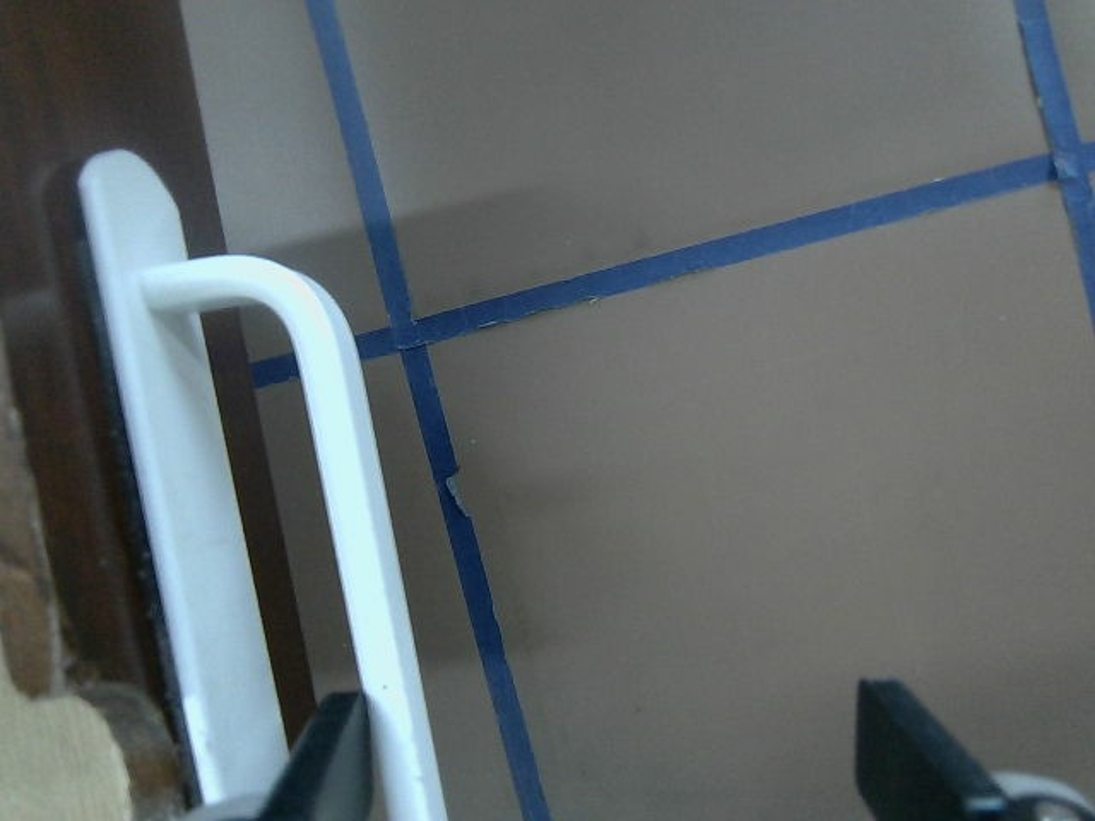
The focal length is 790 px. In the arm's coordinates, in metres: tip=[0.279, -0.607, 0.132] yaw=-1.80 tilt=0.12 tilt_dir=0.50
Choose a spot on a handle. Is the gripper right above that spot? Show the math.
Handle: pixel (154, 289)
Going straight down, the gripper lands at: (614, 567)
Offset right in the image ≈ -0.076 m
Offset up in the image ≈ 0.082 m
Image right, in the arm's axes = (cos(yaw), sin(yaw)) = (cos(-1.80), sin(-1.80)) = (-0.227, -0.974)
Image up, in the arm's axes = (-sin(yaw), cos(yaw)) = (0.974, -0.227)
Move = offset right × image right + offset up × image up = -0.076 × (-0.227, -0.974) + 0.082 × (0.974, -0.227) = (0.097, 0.055) m
New position = tip + move = (0.279, -0.607) + (0.097, 0.055) = (0.376, -0.552) m
Distance to move = √(0.097² + 0.055²) = 0.112 m
Lined up (within 0.02 m)? 0.112 ≥ 0.02, so no
